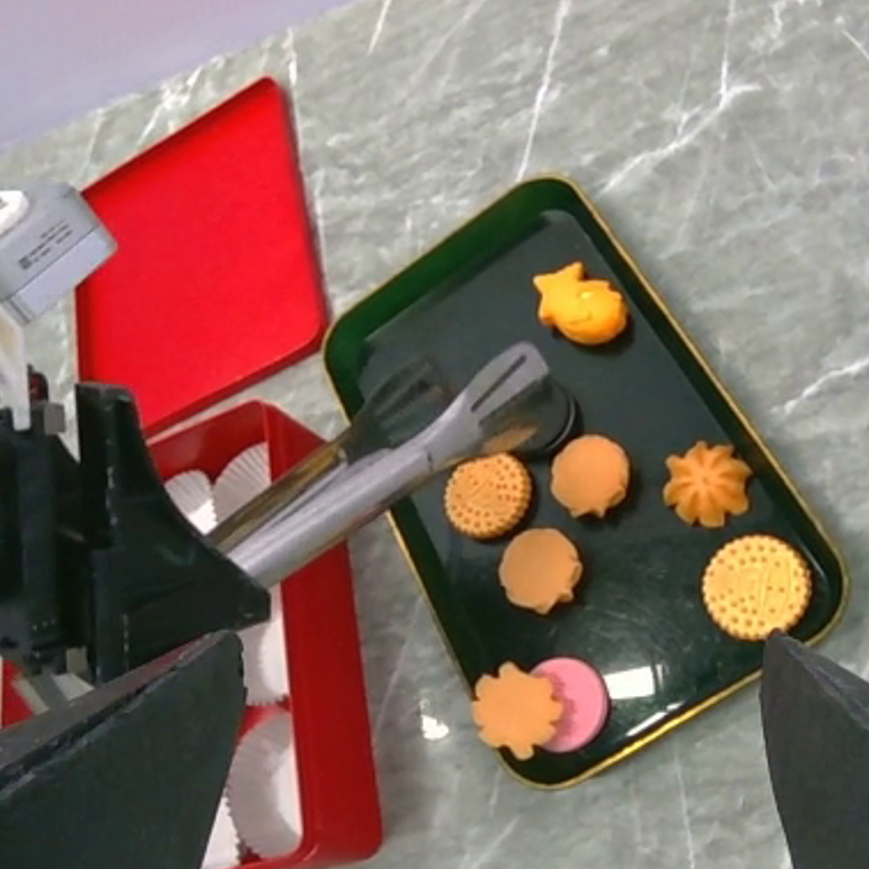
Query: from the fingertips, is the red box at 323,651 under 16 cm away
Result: no
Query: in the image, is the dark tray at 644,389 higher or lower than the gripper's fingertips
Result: higher
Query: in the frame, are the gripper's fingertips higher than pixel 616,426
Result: no
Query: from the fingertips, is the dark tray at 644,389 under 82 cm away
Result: yes
